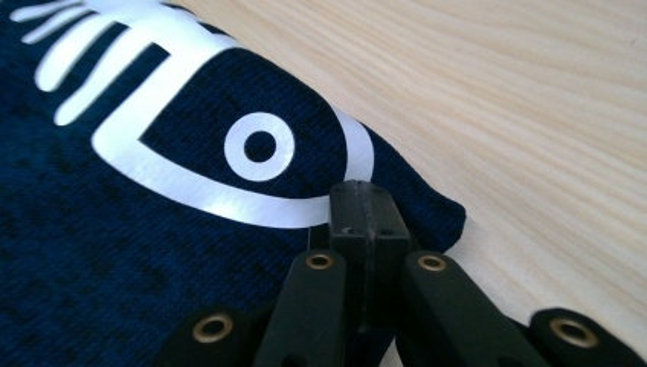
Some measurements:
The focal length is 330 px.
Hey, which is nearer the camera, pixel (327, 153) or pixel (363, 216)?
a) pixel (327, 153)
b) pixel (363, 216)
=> b)
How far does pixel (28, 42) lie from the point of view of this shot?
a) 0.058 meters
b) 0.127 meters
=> b)
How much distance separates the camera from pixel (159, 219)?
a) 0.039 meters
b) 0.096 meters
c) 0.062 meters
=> b)
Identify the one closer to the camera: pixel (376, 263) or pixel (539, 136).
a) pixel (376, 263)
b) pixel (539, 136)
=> a)
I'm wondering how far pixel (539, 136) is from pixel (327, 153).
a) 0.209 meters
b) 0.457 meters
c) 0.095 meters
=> c)
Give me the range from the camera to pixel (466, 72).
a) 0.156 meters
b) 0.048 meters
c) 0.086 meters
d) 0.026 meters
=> a)
